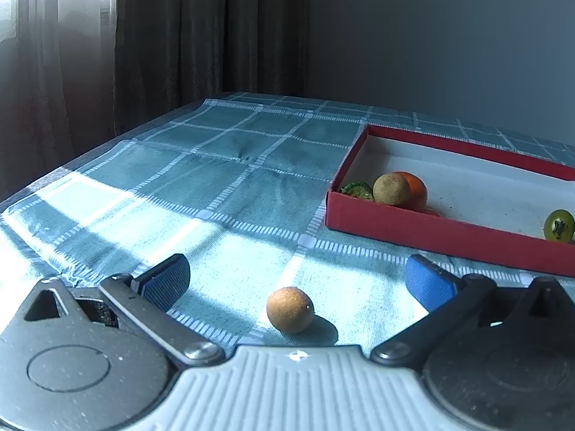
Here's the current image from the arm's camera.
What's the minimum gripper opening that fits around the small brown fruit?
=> ~0.025 m
